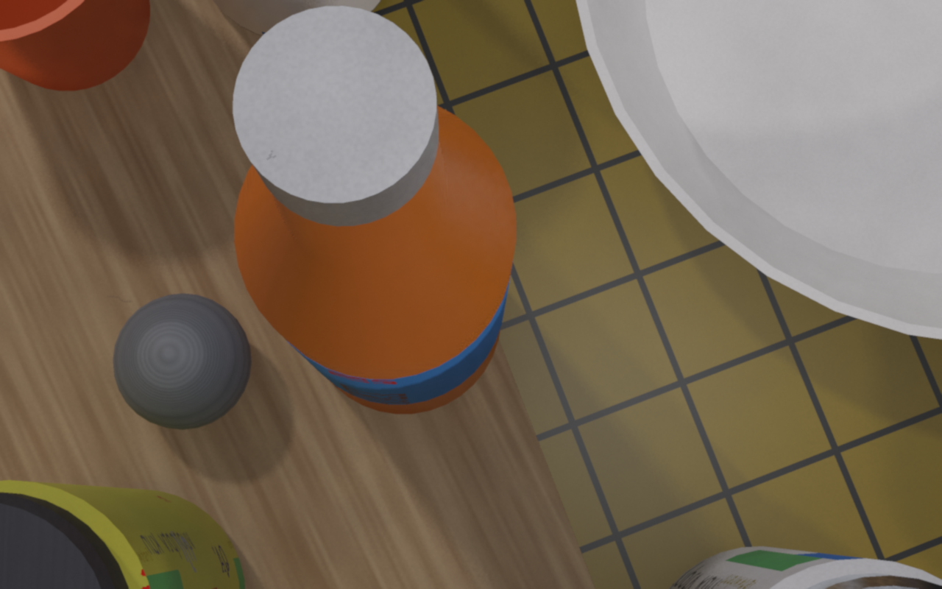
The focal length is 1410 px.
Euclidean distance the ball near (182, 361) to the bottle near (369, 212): 194 mm
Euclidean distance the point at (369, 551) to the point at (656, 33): 184 mm
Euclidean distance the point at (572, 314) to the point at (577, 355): 13 mm
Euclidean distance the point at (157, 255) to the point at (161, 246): 3 mm
